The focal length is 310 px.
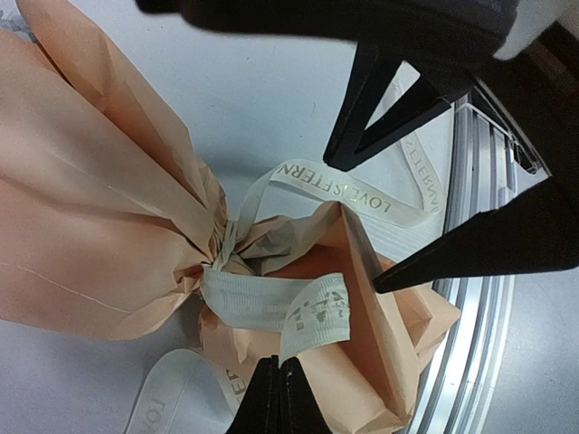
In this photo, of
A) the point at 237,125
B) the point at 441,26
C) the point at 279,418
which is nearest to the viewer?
the point at 441,26

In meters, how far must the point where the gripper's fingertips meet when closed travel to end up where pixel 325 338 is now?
0.022

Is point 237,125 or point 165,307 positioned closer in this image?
point 165,307

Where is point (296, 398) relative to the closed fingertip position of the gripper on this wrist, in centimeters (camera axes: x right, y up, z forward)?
(0.3, 0.5, -2.7)

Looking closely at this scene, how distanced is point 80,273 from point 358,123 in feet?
0.432

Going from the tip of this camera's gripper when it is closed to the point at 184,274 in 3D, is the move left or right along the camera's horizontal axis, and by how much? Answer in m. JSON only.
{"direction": "left", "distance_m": 0.042}

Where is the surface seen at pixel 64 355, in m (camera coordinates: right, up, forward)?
(-0.135, -0.090, 0.144)

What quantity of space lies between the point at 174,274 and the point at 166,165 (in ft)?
0.162

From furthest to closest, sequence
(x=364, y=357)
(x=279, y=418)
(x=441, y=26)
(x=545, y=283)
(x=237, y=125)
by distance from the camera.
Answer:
1. (x=545, y=283)
2. (x=237, y=125)
3. (x=364, y=357)
4. (x=279, y=418)
5. (x=441, y=26)

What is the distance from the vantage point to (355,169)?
0.240 m

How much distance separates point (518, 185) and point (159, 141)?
0.368 m

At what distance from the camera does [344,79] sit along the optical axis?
10.69 inches

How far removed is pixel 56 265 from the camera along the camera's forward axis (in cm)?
10.4

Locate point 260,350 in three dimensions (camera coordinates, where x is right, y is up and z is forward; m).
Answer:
(-0.009, -0.060, 0.124)

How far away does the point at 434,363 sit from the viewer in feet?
0.644

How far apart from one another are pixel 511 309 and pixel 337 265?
23.9 cm

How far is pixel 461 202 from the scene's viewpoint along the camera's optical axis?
25.4 cm

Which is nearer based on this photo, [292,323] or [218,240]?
[292,323]

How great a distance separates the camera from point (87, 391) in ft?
0.462

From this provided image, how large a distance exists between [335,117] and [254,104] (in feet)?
0.228

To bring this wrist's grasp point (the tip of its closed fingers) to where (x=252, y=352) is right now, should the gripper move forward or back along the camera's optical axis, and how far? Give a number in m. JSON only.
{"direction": "forward", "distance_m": 0.032}

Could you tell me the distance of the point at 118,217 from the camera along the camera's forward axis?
0.111 meters

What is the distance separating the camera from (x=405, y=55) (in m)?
0.035

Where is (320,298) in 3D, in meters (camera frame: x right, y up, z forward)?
(0.012, -0.027, 0.093)

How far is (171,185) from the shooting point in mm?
122

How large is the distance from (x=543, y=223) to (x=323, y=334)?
65mm
